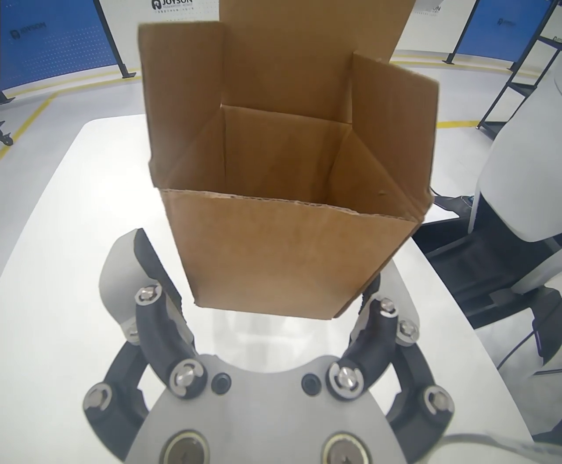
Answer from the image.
Input: how much deeper in the frame is the spot at pixel (159, 316) than the spot at pixel (194, 416)
I need it in inches. A rough figure will do.
Output: 1
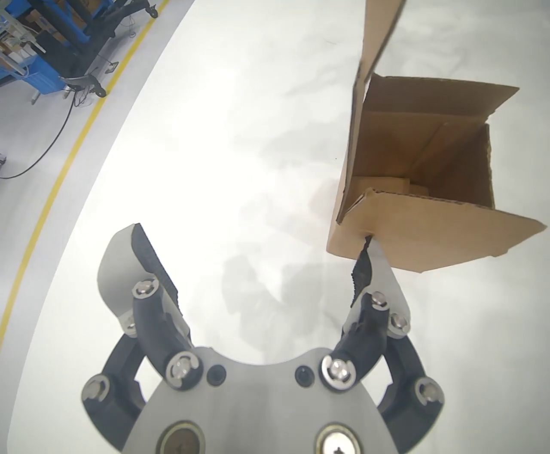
Input: how much deeper in the frame is the spot at pixel (218, 193) than the carton at pixel (412, 171)
I need it in inches. A rough figure will do.
Output: 3
